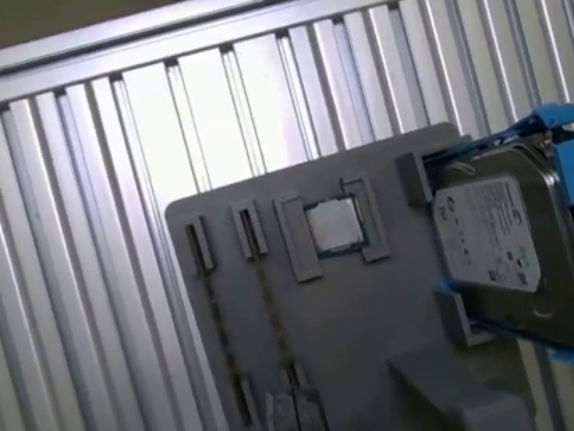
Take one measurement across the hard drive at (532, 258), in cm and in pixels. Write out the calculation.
Physical size ≈ 10.4 cm
Edge pixels: (506, 132), (550, 344)
Size in the image = √((550 - 506)² + (344 - 132)²) = 217 px
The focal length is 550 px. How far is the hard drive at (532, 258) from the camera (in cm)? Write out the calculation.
Distance from the camera = focal length · physical size / size in the image = 550 · 10.4 / 217 = 26.4 cm
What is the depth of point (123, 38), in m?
0.373
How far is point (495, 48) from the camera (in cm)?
37.9
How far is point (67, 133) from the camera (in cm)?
37.6
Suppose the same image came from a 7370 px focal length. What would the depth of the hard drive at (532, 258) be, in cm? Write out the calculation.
Distance from the camera = focal length · physical size / size in the image = 7370 · 10.4 / 217 = 353.2 cm
